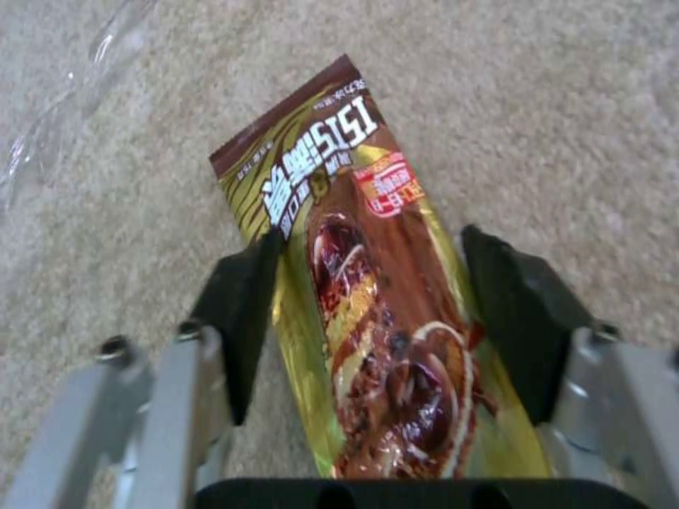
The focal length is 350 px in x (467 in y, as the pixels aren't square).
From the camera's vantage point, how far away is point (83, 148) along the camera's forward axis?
169mm

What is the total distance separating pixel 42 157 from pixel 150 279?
9.0cm

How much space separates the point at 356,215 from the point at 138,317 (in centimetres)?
9.6

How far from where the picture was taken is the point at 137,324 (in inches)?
5.54

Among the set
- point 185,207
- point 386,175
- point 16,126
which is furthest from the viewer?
point 16,126

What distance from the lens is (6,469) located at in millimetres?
133

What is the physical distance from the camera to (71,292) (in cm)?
14.7

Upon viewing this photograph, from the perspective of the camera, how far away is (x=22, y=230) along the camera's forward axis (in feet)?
0.543

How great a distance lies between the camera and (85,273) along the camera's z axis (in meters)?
0.148

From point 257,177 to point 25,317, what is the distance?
11.6 centimetres

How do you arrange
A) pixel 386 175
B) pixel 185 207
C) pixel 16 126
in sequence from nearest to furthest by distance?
pixel 386 175
pixel 185 207
pixel 16 126

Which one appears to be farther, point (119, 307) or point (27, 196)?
point (27, 196)

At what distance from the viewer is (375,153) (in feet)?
0.422

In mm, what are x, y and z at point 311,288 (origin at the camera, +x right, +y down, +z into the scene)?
(-10, 8, 119)

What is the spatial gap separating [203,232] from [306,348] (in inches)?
2.66

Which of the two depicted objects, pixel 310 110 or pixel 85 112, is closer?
pixel 310 110

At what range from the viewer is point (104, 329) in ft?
0.468

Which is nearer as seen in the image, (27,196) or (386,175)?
(386,175)

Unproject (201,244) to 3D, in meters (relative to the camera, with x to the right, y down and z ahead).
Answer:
(-0.060, -0.004, 0.149)

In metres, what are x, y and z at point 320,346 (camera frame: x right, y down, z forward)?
(-0.006, 0.022, 0.113)

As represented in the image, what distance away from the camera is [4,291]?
15.7 cm

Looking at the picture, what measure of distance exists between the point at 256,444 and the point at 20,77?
0.217 metres

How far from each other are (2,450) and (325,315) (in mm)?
137
